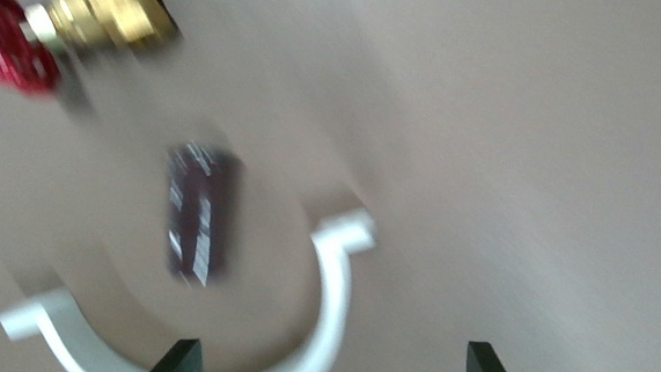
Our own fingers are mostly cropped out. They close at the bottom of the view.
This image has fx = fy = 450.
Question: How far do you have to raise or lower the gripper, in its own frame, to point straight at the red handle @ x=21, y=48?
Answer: Up: 123mm

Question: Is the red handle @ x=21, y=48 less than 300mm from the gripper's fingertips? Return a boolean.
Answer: True

